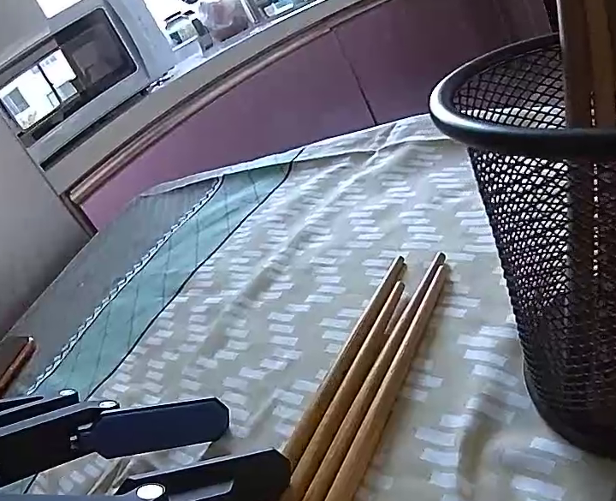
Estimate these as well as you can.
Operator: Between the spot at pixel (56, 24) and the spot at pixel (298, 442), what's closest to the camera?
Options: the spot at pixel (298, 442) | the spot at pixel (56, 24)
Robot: the spot at pixel (298, 442)
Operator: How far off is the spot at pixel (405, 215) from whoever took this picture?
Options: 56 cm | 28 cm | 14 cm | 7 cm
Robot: 28 cm
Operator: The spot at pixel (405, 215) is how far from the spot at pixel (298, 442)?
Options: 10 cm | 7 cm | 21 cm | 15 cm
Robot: 15 cm
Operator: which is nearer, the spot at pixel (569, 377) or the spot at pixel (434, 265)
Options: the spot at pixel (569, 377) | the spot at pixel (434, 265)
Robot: the spot at pixel (569, 377)
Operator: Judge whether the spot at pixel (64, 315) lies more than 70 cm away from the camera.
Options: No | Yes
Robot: No
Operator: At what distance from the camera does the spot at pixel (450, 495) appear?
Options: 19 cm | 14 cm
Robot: 14 cm
